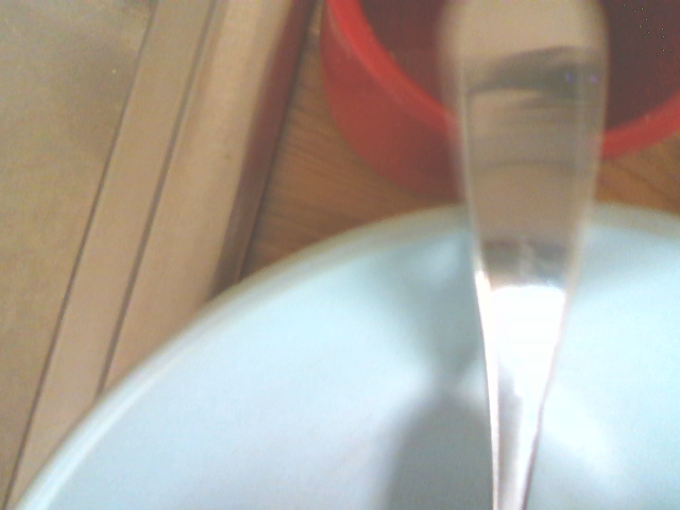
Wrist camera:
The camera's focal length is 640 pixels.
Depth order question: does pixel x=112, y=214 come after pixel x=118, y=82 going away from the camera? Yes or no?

no

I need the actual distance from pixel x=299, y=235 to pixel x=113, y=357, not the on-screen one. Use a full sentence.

Pixel x=113, y=357 lies at a distance from pixel x=299, y=235 of about 6.4 centimeters.

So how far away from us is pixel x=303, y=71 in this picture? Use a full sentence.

Along the camera's viewing axis, pixel x=303, y=71 is 20.5 centimeters out.

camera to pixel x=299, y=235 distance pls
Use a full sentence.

The z-distance from the camera to pixel x=299, y=235 is 20.1 centimeters.

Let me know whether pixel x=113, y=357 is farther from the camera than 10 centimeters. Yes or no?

yes

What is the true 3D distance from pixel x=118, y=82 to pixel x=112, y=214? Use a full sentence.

As the crow flies, pixel x=118, y=82 to pixel x=112, y=214 is 21.4 centimeters.

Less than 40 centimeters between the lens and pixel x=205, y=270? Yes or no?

yes

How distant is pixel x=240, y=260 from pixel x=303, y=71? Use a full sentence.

A straight line from pixel x=303, y=71 to pixel x=240, y=260 would be 6.4 centimeters long.

